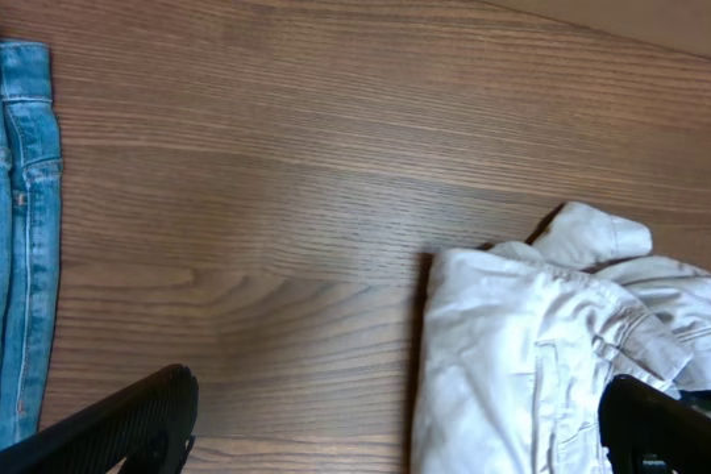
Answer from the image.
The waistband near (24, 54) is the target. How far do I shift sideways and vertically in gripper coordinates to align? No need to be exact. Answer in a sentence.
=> Aligning the claw with the waistband near (24, 54) in the end effector's frame takes 25 centimeters left and 6 centimeters up.
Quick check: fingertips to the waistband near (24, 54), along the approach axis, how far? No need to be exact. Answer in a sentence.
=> In the gripper's forward direction, the gap from the tips to the waistband near (24, 54) measures 24 centimeters.
